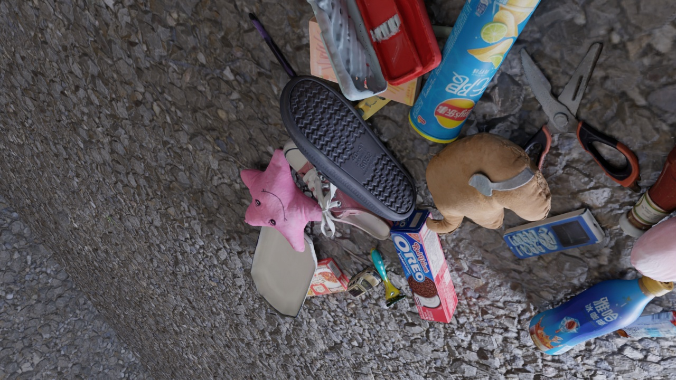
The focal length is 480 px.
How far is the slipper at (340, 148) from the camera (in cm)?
72.4
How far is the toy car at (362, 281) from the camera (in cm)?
96.1
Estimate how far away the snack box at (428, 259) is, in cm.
81.9
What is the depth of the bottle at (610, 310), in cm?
67.6
